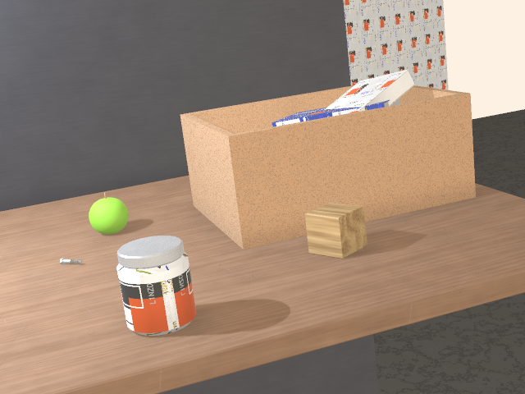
distance from the block @ (x=336, y=230) to the point at (x=219, y=132) is roughly 23.6 centimeters
In this image, the depth of the block @ (x=336, y=230) is roughly 104.1 centimeters.
From the lens, the point at (x=253, y=182) is about 112.3 centimeters away.
